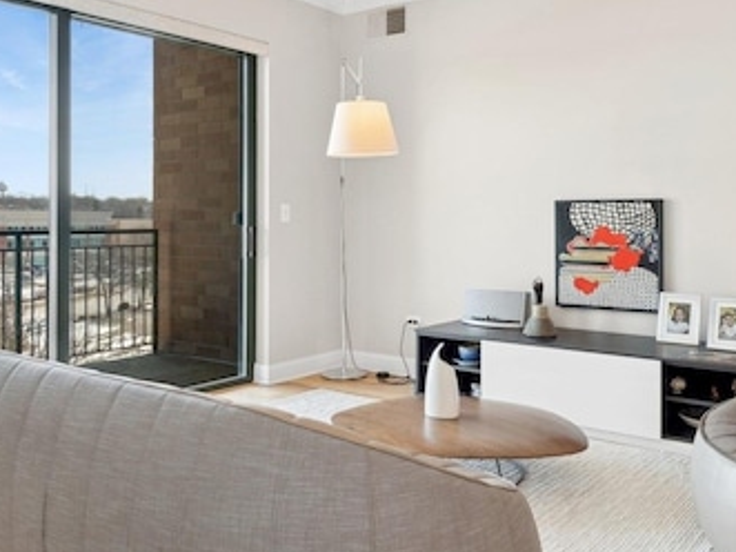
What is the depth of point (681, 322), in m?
3.830
